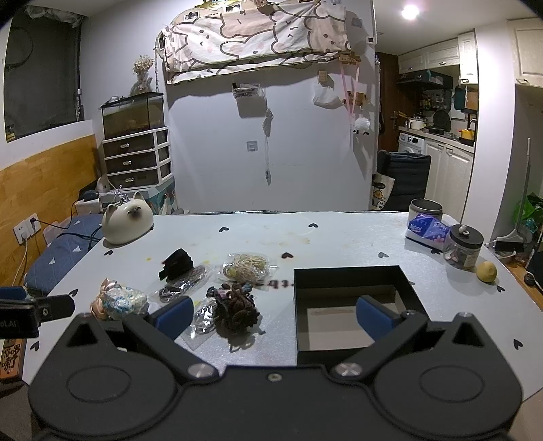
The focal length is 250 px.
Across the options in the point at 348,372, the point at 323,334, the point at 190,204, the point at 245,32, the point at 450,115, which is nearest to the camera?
the point at 348,372

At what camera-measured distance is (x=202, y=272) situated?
1.710 ft

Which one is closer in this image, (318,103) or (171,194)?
(318,103)

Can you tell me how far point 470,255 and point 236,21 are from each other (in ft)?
4.54

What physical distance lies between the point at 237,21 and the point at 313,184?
99.1 cm

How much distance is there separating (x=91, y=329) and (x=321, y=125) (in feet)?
4.34

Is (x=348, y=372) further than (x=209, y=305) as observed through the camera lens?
No

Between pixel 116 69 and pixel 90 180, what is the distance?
698 mm

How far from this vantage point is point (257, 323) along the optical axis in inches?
16.06

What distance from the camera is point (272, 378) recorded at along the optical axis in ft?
0.17

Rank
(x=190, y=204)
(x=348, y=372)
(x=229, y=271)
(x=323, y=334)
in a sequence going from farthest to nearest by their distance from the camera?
(x=190, y=204) → (x=229, y=271) → (x=323, y=334) → (x=348, y=372)

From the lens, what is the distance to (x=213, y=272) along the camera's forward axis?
53.6 cm

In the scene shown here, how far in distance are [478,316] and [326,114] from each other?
3.735 ft

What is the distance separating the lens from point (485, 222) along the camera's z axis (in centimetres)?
144.9

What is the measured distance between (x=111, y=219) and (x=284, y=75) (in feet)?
3.37

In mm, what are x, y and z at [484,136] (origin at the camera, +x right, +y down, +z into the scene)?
(1583, -760, 1333)

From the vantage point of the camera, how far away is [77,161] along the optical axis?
42.21 inches

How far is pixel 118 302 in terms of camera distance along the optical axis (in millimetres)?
367

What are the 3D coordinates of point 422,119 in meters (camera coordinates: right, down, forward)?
(1.816, -1.460, 2.542)

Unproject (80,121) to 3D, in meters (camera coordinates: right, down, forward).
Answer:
(-1.226, -0.712, 1.089)

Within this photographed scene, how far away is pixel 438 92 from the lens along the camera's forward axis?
2.31 metres

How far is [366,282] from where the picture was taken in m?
0.43

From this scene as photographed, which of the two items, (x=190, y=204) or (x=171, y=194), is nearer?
(x=171, y=194)
